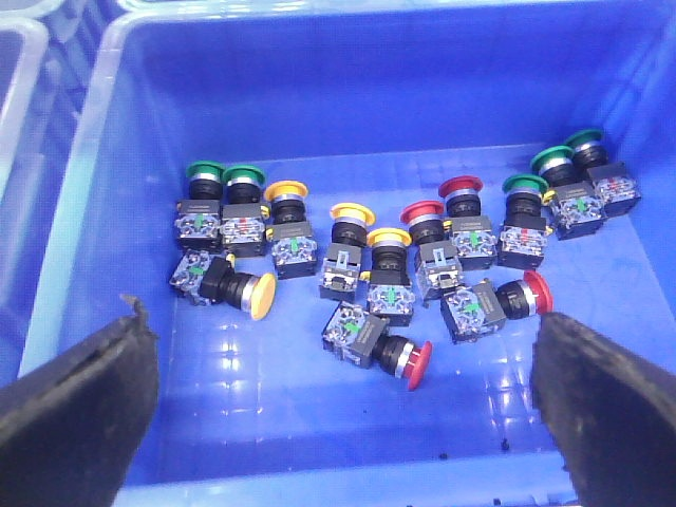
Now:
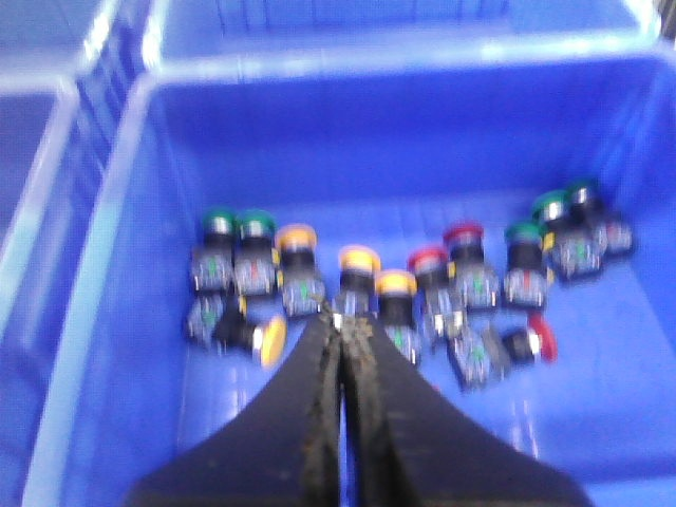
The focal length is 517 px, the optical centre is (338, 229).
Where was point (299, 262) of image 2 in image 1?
[289, 215]
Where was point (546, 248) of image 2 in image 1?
[546, 201]
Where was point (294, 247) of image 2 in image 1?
[284, 200]
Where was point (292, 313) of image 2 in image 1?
[282, 266]
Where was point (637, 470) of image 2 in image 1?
hidden
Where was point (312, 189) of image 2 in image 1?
[303, 139]
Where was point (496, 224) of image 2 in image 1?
[495, 177]
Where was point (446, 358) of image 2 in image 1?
[439, 312]
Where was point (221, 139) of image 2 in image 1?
[205, 84]
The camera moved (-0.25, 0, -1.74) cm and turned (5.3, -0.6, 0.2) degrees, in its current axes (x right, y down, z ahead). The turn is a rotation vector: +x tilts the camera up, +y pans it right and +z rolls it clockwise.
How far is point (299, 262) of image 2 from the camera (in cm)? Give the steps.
Same point in image 1: (289, 215)
Lens distortion: small
With the camera's turn undone = (289, 215) rotated by (-5.3, 0.6, -0.2) degrees = (294, 263)
Shift in x = 294 − 299 = -5 px, too small to triangulate
Depth by eye ≈ 45.1 cm
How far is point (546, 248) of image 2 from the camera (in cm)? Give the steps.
Same point in image 1: (546, 201)
Lens distortion: small
With the camera's turn undone = (546, 201) rotated by (-5.3, 0.6, -0.2) degrees = (552, 248)
Shift in x = 552 − 546 = 6 px, too small to triangulate
Depth by eye ≈ 46.5 cm
